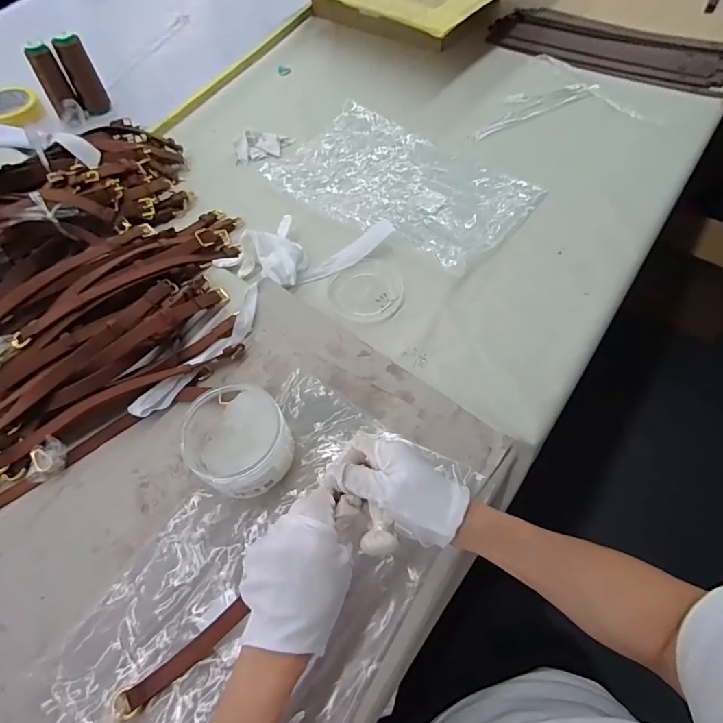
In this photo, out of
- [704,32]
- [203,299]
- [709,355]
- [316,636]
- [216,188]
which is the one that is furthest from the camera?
[709,355]

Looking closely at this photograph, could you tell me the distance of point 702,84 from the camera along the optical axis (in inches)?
31.27

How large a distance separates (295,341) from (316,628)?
31.8 cm

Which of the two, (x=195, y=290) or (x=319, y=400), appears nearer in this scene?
(x=319, y=400)

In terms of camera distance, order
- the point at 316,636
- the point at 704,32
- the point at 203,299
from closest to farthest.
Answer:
the point at 316,636 → the point at 203,299 → the point at 704,32

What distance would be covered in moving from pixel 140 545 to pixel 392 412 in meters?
0.28

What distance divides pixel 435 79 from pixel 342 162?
33.6 centimetres

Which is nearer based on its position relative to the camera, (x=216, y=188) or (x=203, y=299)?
(x=203, y=299)

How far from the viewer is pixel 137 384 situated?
1.678 feet

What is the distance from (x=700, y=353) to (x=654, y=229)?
0.82 metres

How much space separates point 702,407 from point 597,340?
99.9cm

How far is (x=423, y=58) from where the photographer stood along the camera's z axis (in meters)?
0.93

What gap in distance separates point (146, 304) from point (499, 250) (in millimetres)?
462

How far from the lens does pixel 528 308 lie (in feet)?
1.91

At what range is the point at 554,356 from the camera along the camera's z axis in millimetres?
537

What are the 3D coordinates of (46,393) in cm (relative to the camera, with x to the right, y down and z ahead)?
(-33.5, 3.5, 47.3)

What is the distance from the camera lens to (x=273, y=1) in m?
1.03

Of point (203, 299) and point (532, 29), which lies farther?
point (532, 29)

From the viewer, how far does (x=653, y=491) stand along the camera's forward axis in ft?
4.70

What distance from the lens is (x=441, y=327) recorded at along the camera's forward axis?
21.93 inches

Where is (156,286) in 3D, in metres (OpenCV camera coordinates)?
(-0.255, -0.091, 0.560)

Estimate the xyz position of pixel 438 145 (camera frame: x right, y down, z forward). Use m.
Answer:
(0.128, -0.356, 0.764)

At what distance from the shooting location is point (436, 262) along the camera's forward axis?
592 mm
